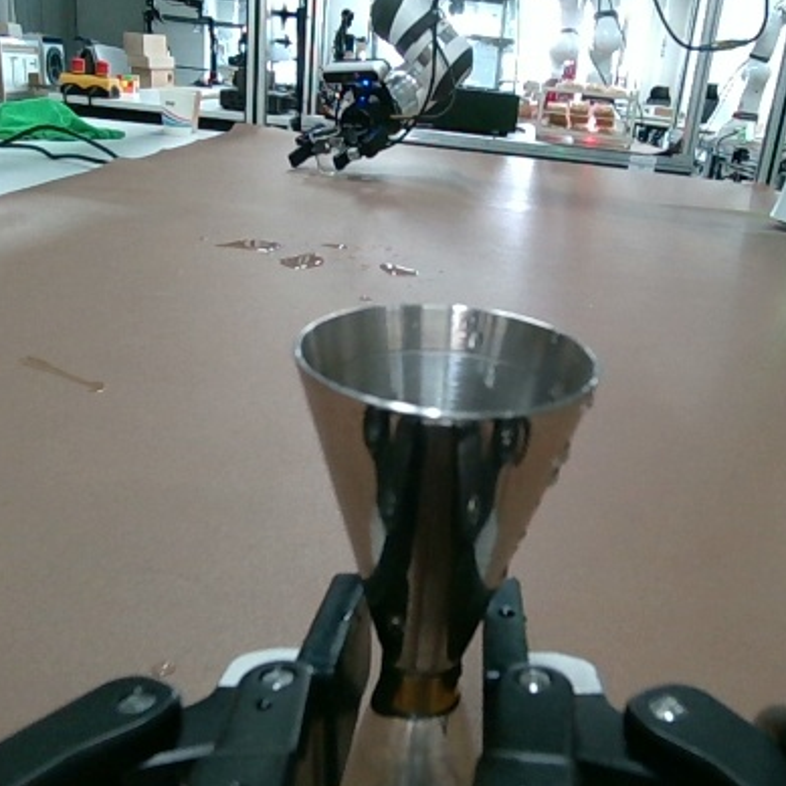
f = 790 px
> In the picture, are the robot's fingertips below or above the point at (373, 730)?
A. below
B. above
B
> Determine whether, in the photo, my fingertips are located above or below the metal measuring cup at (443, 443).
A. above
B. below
B
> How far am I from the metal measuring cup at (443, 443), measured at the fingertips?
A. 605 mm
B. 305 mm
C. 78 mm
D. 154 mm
C
